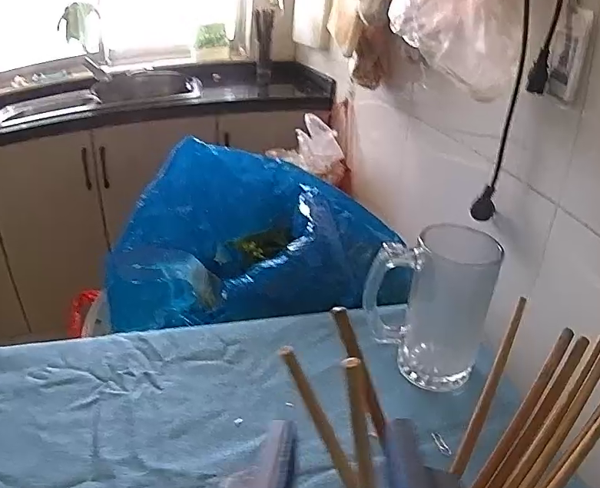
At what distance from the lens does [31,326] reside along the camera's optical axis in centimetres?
147.3

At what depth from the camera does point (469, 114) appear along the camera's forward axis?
69.2 cm

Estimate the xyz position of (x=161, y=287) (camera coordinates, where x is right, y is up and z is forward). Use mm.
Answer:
(-212, -63, 698)

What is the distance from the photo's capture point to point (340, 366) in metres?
0.472

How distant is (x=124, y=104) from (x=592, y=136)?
1216 mm

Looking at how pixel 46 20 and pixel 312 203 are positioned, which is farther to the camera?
pixel 46 20

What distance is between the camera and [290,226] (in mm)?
787

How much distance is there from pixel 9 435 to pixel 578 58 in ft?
2.333

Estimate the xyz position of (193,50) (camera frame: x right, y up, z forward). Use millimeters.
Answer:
(-432, 785, 1755)

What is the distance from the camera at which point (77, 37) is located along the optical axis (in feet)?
4.630

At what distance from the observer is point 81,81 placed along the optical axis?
5.332ft

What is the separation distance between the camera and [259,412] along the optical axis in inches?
16.27

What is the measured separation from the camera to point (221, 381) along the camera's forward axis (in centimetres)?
44.7

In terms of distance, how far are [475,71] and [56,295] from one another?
4.697ft

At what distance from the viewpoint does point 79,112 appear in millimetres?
1257

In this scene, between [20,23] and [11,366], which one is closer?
[11,366]

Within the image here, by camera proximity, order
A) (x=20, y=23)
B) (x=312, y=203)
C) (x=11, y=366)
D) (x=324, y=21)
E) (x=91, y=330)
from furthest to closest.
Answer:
(x=20, y=23) > (x=324, y=21) > (x=91, y=330) > (x=312, y=203) > (x=11, y=366)

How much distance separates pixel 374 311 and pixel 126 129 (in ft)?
3.548

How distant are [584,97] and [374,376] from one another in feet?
1.296

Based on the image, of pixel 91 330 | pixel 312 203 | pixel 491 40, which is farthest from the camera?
pixel 91 330

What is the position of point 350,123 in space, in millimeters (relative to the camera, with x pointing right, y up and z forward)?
(131, 326, 1233)

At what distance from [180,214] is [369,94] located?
1.969 feet

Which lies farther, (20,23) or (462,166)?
(20,23)
